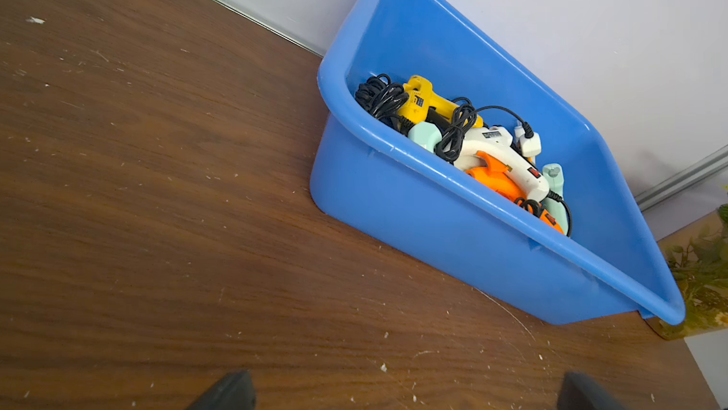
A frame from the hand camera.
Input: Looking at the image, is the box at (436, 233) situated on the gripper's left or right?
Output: Right.
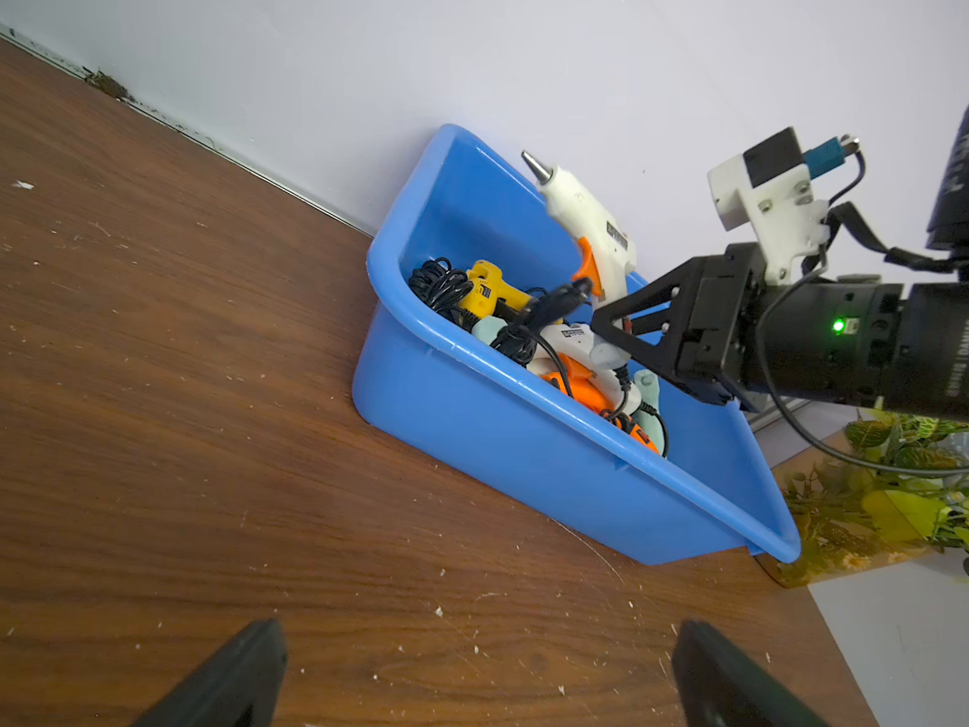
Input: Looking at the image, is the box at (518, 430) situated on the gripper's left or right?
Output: Right.
